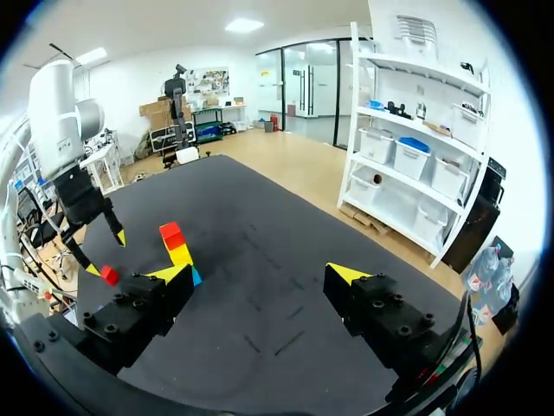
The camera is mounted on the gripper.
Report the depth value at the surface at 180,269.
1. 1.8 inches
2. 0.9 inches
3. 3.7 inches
3.

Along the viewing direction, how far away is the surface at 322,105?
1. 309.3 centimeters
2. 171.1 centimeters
1.

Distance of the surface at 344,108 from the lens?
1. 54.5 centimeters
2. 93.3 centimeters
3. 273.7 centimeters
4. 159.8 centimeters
3.

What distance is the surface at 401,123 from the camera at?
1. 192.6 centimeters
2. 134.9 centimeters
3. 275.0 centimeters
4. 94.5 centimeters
4.

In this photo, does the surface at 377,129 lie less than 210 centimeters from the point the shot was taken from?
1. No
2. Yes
2.

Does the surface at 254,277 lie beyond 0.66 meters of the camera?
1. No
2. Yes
1.

